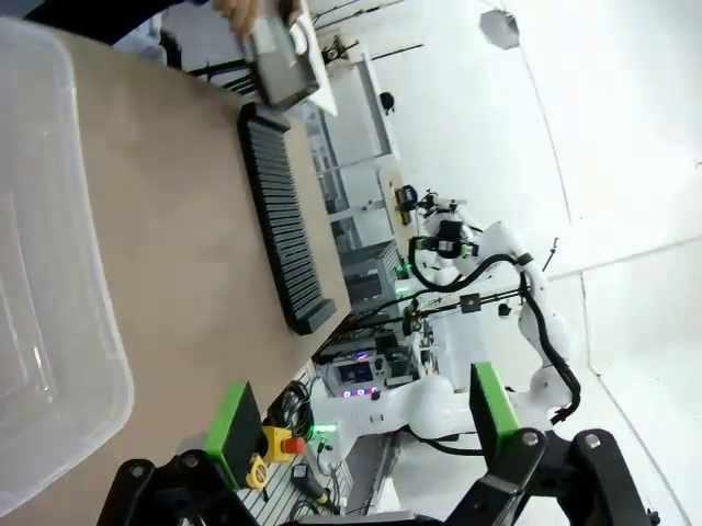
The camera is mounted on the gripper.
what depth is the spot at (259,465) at 728 mm
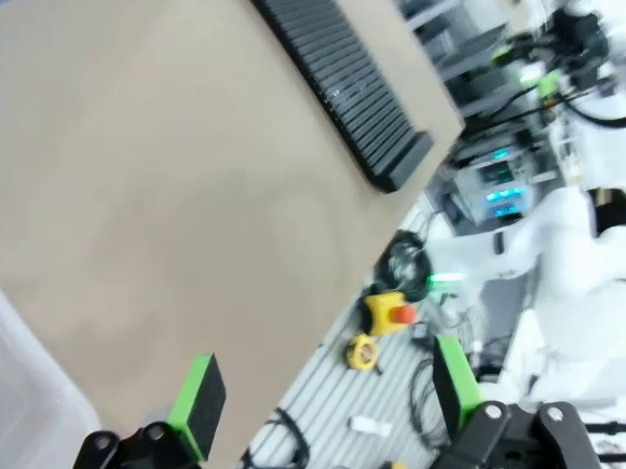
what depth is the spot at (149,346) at 367 mm
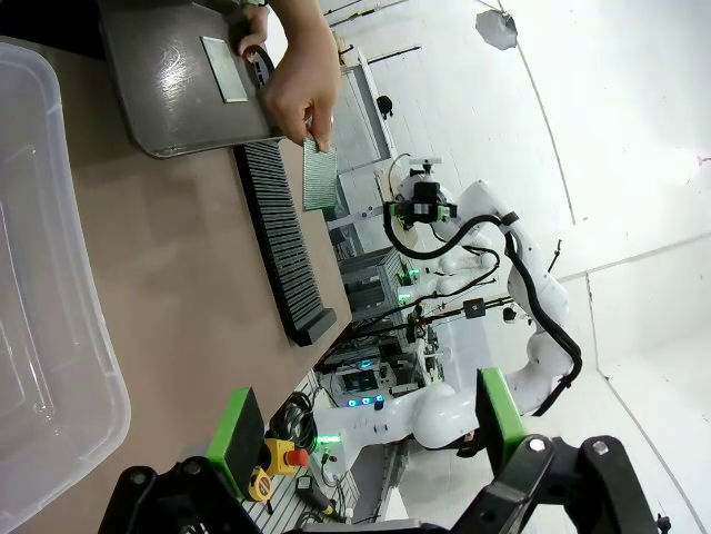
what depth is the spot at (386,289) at 2715 mm
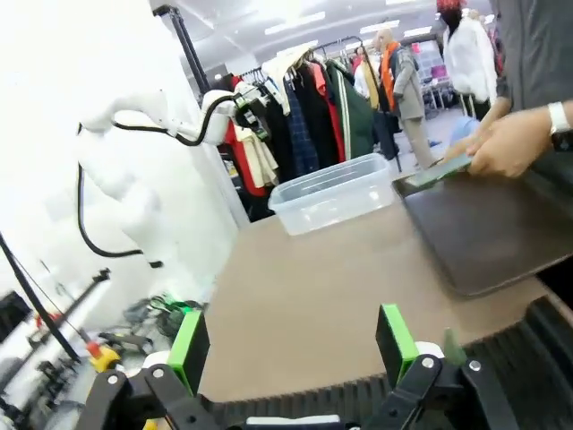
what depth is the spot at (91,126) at 813 mm
